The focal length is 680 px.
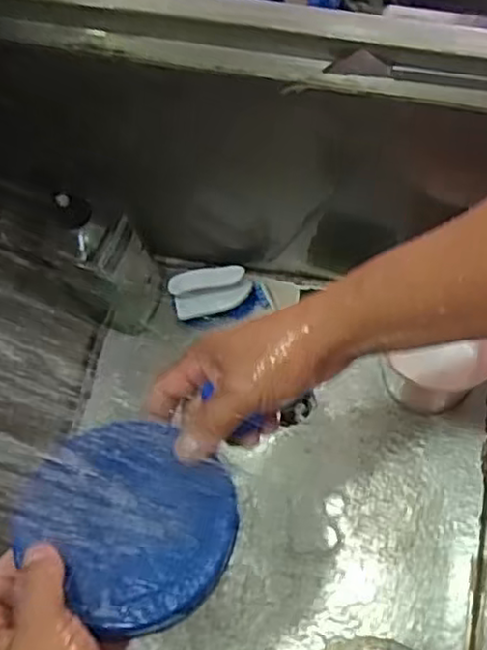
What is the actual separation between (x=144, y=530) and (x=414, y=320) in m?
0.195

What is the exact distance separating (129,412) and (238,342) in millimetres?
488

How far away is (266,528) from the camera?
79.5 cm

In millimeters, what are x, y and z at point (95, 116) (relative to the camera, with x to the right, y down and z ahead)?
(-146, -218, 766)

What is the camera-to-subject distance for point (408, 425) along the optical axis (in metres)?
0.803

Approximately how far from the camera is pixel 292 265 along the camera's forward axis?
0.889 meters

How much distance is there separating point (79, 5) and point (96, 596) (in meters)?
0.437

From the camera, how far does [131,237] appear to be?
2.594 feet

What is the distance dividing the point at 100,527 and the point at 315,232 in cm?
55.8

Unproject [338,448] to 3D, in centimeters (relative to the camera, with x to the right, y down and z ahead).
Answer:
(11.8, 14.9, 80.5)

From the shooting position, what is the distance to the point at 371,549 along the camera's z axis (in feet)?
2.503

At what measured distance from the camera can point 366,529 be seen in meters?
0.772

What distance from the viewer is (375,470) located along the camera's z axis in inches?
31.15

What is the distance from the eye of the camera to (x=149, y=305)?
2.881ft

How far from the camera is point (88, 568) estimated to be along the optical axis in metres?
0.395

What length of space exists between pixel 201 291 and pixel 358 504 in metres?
0.316

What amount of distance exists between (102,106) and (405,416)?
0.488m

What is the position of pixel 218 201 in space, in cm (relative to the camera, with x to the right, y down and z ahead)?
(-2.3, -15.9, 91.0)
